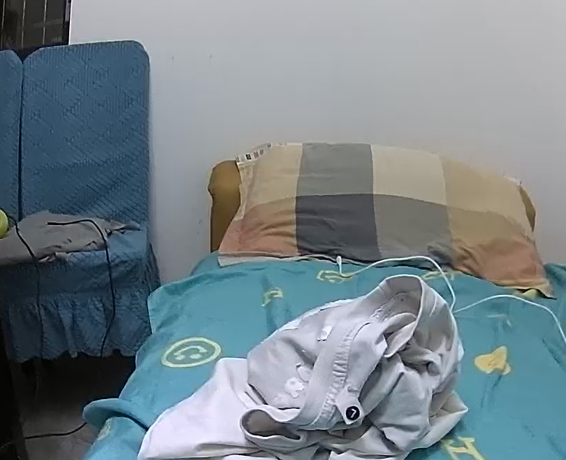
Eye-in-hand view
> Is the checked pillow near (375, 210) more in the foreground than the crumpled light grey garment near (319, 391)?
No
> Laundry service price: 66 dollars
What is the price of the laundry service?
66 dollars
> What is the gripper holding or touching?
No gripper is visible, and nothing is seen being held.
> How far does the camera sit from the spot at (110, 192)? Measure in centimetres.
That's 139.2 cm.
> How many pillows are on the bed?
One pillow
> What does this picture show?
A bed with a teal and yellow patterned sheet, a checked pillow and a crumpled pale garment on it, next to blue-covered chairs against a white wall.
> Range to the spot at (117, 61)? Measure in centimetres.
136.5 cm.
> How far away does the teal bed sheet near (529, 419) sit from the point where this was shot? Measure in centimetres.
Roughly 48.8 cm from the viewpoint.
